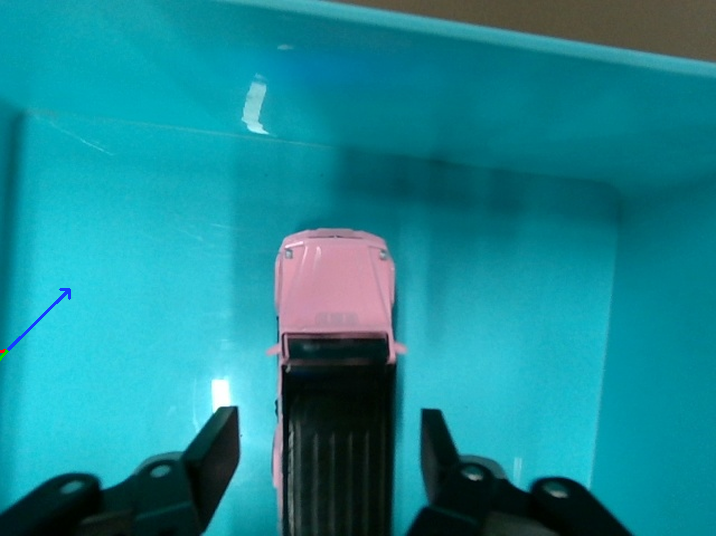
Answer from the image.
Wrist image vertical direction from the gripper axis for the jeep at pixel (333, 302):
Up
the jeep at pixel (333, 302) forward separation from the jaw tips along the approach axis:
2.6 centimeters
